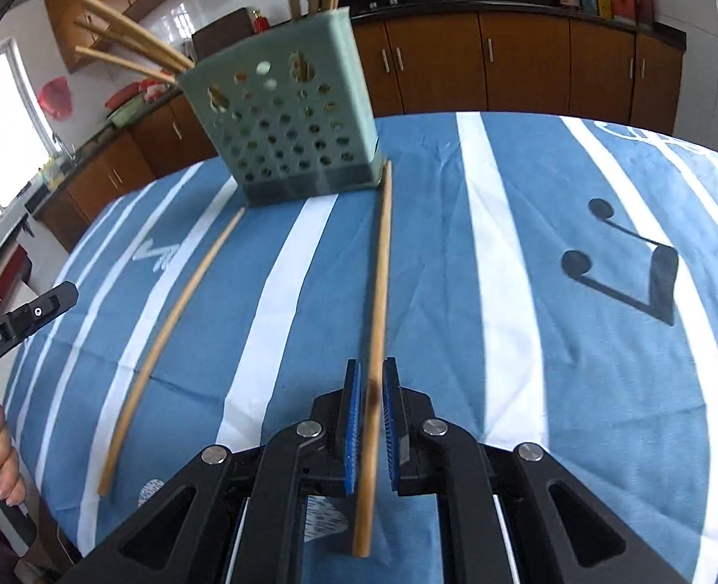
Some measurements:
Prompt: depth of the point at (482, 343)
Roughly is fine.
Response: 13 centimeters

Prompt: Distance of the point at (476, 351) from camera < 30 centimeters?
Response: yes

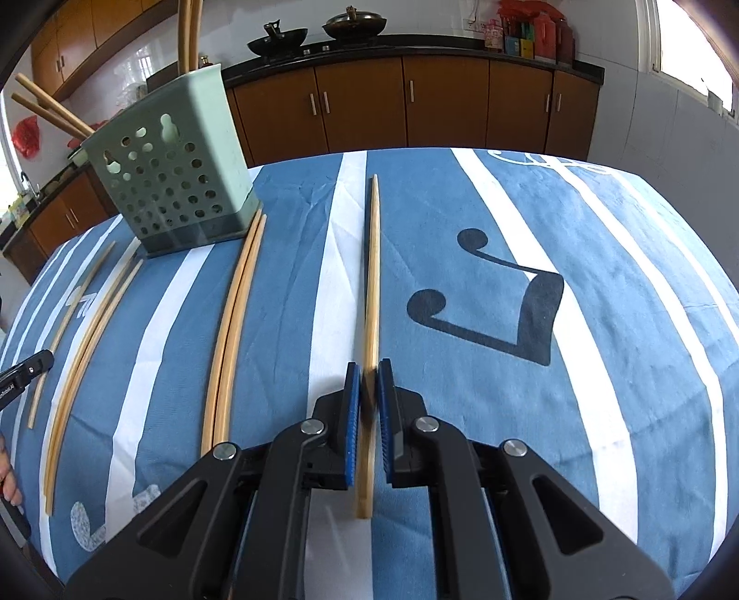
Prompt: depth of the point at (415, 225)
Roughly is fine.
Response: 20 centimeters

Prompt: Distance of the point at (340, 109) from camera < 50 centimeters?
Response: no

